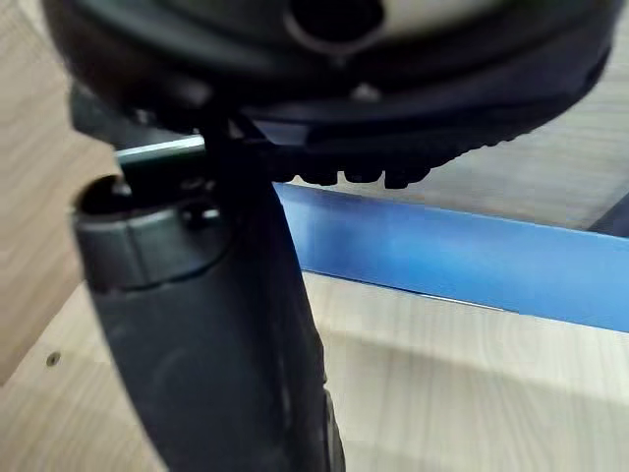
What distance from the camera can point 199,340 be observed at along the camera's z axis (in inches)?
1.98

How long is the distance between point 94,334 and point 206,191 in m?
0.368

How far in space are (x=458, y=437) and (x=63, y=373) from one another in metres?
0.370

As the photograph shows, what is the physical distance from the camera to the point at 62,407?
27.1 centimetres

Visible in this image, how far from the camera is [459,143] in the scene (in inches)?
2.56

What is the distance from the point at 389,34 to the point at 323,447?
92 millimetres

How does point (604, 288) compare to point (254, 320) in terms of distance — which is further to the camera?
point (604, 288)

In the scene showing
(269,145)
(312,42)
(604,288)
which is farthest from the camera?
(604,288)

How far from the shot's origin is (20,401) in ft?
0.896

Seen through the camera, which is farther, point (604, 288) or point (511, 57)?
point (604, 288)

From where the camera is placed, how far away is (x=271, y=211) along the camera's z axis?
61mm

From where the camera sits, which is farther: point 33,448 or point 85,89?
point 33,448

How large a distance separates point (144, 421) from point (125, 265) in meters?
0.033

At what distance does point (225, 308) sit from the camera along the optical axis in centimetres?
5.0

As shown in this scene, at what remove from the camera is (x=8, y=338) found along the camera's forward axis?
0.279m

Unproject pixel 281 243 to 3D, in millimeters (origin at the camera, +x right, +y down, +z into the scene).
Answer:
(-8, 0, 63)

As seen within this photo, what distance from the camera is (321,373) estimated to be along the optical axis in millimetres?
83

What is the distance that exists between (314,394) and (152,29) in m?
0.076

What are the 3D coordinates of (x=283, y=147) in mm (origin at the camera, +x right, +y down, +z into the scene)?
(-8, -21, 64)

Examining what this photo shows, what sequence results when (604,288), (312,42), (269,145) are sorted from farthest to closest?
(604,288) → (269,145) → (312,42)

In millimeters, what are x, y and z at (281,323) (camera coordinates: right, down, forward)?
(-8, 17, 61)

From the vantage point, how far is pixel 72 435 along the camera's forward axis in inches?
10.16

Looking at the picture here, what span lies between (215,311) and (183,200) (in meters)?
0.019
